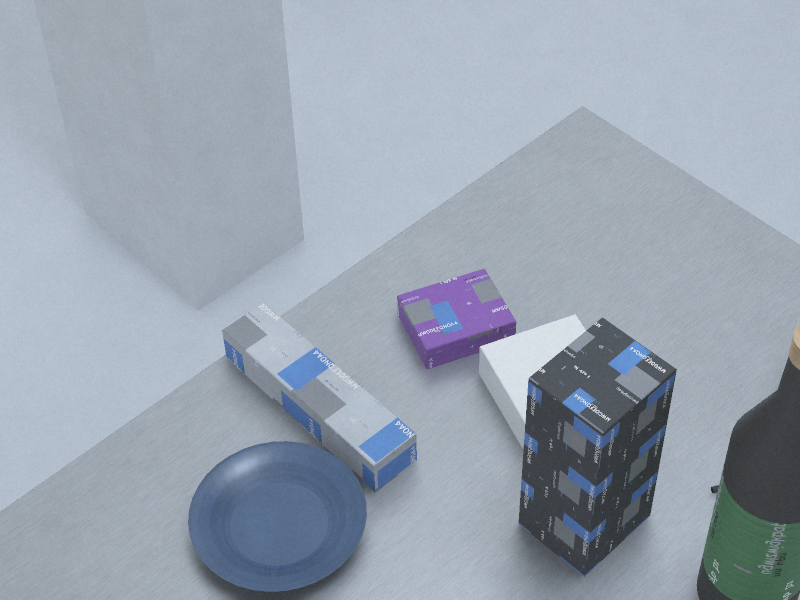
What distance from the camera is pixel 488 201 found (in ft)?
4.871

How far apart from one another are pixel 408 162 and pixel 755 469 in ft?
6.147

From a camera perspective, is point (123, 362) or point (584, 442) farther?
point (123, 362)

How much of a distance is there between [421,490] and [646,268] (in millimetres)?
318

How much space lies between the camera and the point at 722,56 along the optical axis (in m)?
3.046

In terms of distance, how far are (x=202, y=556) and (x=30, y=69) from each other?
204.3 centimetres

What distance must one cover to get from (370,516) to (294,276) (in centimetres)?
145.6

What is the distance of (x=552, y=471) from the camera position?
45.43 inches

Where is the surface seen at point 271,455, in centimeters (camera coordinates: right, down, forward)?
(-10.5, 12.7, 127.6)

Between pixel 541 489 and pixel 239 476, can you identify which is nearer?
pixel 541 489

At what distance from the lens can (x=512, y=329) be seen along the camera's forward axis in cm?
135.6

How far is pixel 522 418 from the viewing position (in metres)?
1.267

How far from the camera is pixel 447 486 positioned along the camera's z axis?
1.270 m

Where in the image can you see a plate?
[277, 516]

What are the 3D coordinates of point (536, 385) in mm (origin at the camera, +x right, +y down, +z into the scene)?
(96, 60, 1101)

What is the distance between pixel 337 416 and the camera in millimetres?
1270

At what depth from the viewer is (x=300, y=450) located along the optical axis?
1276 millimetres

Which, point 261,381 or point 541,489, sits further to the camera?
point 261,381
